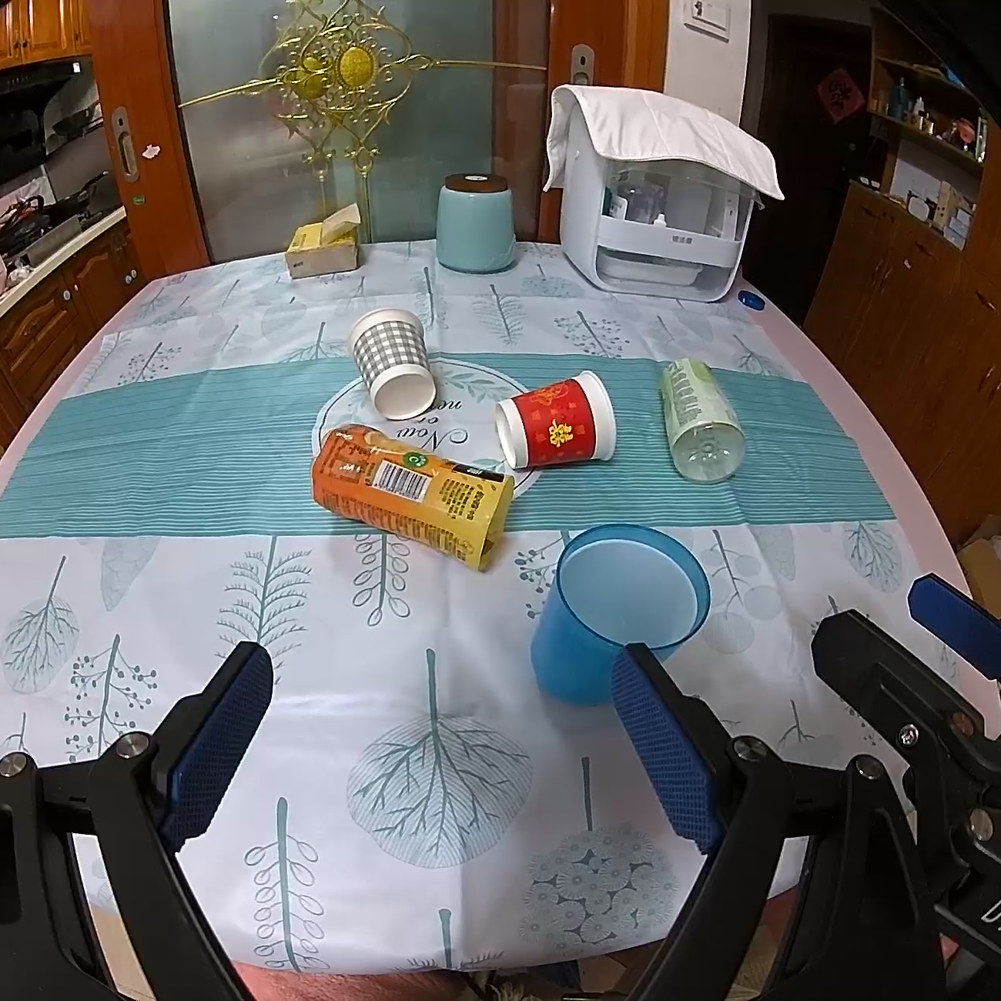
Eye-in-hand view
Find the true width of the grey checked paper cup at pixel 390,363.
Somewhere near 5.8 centimeters.
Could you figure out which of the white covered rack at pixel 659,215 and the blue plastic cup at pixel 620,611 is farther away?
the white covered rack
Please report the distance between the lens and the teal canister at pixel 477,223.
About 53.9 centimeters from the camera.
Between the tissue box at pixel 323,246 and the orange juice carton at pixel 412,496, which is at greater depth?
The tissue box is further.
